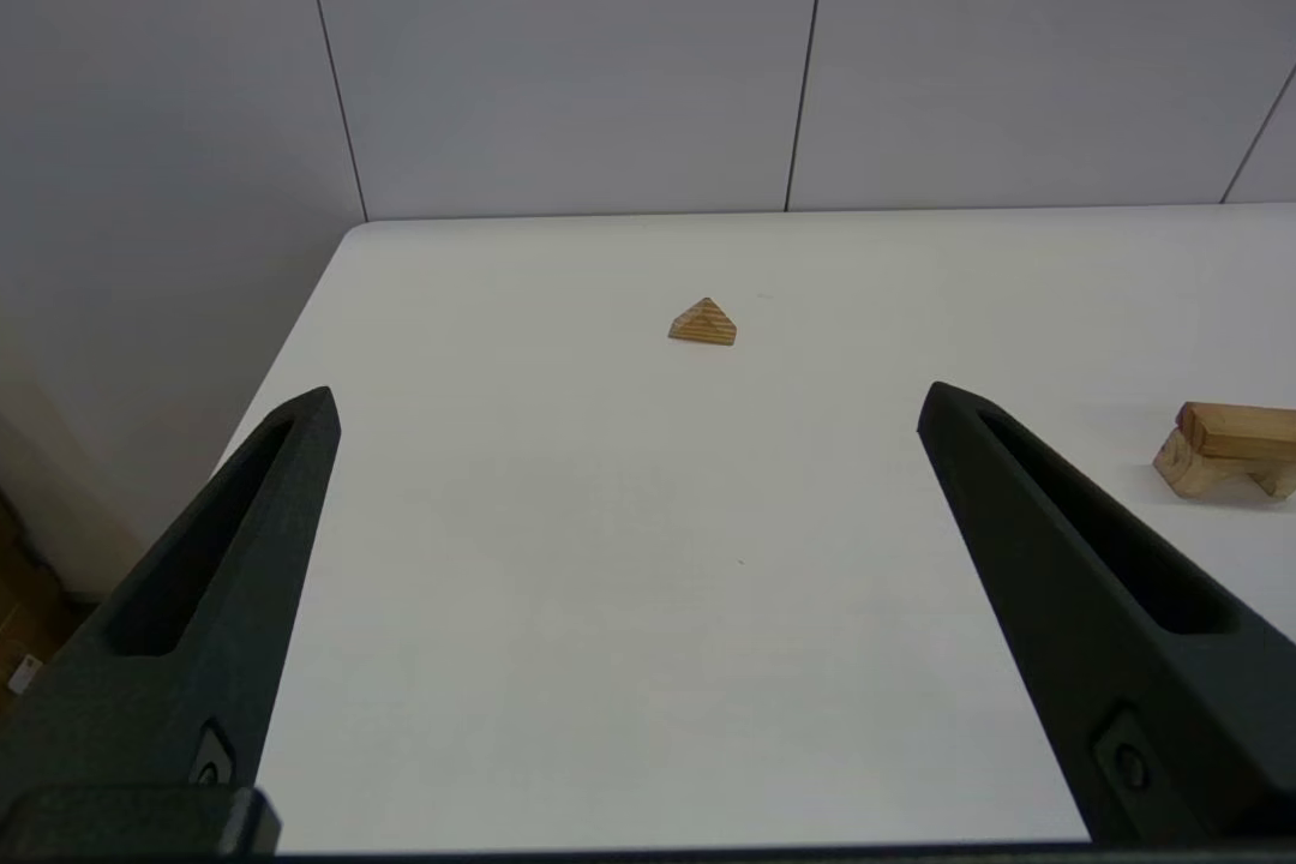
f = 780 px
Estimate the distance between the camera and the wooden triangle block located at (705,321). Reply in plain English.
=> 56.9 centimeters or so.
